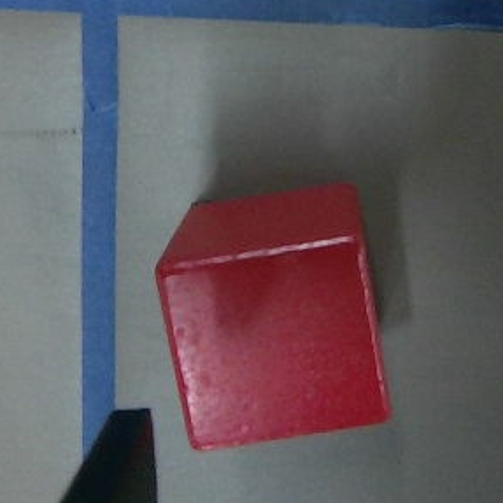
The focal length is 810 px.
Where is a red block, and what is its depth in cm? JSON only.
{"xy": [263, 277], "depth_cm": 18.8}
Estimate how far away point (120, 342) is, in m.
0.242
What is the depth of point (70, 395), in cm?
24.5
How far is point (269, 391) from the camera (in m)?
0.193
